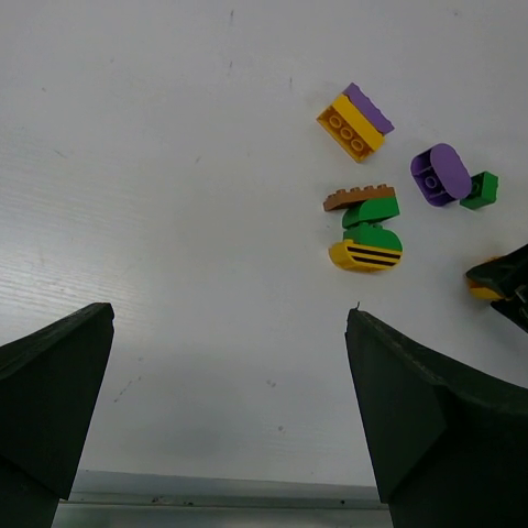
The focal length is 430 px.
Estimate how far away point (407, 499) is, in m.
0.094
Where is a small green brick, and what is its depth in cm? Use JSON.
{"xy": [484, 184], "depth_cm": 45.9}
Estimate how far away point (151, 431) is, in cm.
35.0
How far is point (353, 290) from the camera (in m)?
0.426
